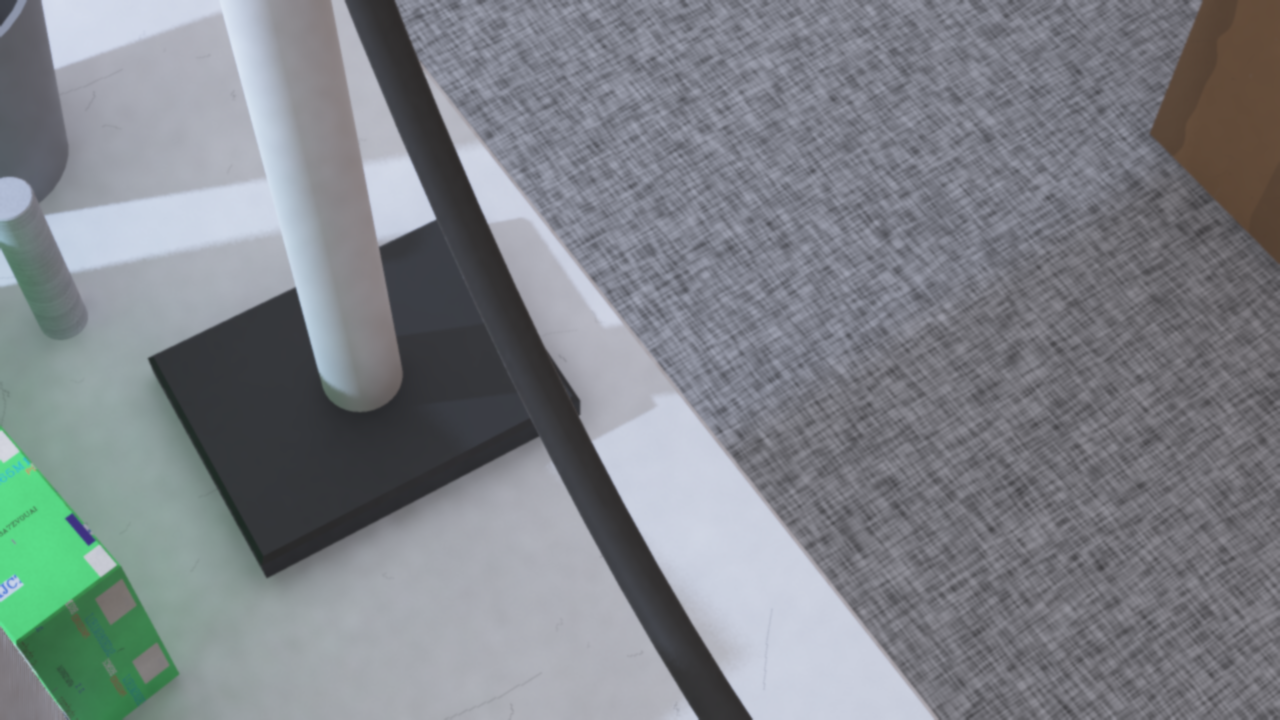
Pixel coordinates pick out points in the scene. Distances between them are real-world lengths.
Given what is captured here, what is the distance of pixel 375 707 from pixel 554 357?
0.146 meters

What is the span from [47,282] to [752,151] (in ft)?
3.511

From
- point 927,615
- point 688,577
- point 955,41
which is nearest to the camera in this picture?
point 688,577

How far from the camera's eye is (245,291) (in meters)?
0.733

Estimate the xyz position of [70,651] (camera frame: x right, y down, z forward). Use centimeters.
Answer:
(-17.2, 8.8, 59.3)

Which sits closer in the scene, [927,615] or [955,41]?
[927,615]

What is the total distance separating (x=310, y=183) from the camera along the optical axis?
0.569 m

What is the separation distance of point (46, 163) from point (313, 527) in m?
0.185

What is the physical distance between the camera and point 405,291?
0.716 meters

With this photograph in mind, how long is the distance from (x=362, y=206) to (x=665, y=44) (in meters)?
1.192

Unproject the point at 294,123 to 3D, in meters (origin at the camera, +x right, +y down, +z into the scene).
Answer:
(-0.096, -0.065, 0.544)

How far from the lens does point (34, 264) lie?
2.222ft

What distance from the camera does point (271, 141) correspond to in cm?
55.4

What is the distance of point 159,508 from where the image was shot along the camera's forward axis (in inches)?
27.11

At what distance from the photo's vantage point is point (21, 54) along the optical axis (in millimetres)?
678

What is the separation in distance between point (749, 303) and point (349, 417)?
95.9cm

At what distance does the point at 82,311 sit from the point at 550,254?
0.173m

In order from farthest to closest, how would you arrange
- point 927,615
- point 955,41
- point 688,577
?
point 955,41
point 927,615
point 688,577

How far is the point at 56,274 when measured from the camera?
68.9 centimetres

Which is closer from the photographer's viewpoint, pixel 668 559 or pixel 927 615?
pixel 668 559

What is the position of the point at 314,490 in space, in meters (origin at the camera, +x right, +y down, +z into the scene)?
(-0.112, 0.045, 0.676)

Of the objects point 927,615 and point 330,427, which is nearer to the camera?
point 330,427

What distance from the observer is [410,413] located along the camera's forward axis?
2.268 ft
